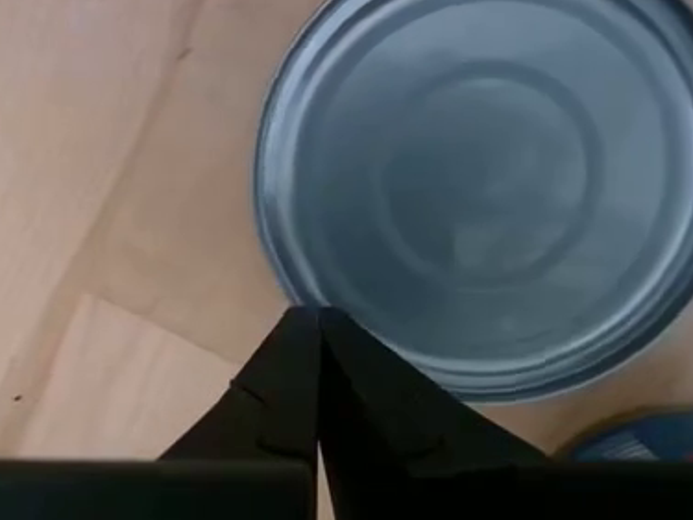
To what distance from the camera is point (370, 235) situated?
14.2cm

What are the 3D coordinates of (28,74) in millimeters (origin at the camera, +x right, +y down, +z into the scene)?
(-79, -46, 138)

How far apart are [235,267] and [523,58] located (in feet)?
0.267

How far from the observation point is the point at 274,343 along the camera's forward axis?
89 millimetres

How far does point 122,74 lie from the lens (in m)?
0.139

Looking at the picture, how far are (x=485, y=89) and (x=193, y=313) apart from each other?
8.8cm

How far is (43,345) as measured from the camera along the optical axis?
0.152m

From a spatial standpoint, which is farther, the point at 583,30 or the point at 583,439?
the point at 583,439

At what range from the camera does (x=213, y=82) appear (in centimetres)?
14.0

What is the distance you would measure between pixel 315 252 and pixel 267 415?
7.8 centimetres

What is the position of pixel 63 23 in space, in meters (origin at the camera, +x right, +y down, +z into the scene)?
(-0.069, -0.058, 0.135)

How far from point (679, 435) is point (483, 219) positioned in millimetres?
68

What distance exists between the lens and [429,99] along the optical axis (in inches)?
5.34

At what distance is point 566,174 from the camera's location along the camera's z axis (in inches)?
5.54

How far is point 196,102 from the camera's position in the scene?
141mm

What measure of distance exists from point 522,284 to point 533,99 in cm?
4.1

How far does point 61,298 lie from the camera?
0.491ft

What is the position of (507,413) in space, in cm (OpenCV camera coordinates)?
(3.9, 3.8, 15.8)
